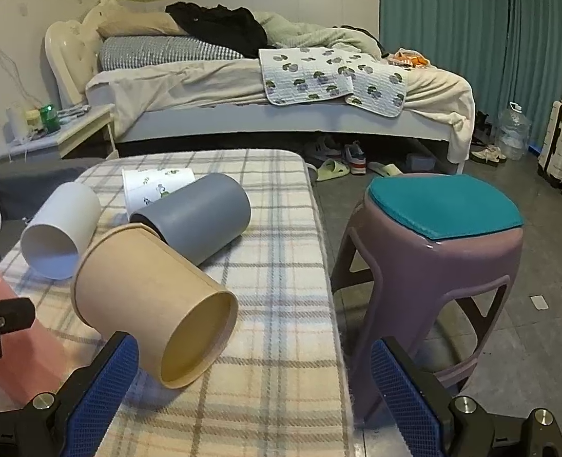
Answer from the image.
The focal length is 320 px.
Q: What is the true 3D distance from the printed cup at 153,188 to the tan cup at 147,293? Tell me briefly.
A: Between the printed cup at 153,188 and the tan cup at 147,293, the distance is 18.7 cm.
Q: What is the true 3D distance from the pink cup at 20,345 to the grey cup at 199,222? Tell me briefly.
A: Between the pink cup at 20,345 and the grey cup at 199,222, the distance is 17.4 cm.
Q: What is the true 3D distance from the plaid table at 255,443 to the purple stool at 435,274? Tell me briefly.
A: Between the plaid table at 255,443 and the purple stool at 435,274, the distance is 35.8 cm.
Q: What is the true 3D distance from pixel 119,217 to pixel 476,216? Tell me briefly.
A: Between pixel 119,217 and pixel 476,216, the distance is 54.4 cm.
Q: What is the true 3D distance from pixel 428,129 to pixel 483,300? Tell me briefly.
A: Between pixel 428,129 and pixel 483,300, the distance is 103.0 cm.
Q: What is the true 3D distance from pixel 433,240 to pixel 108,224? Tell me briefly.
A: Between pixel 433,240 and pixel 108,224, the distance is 43.7 cm.
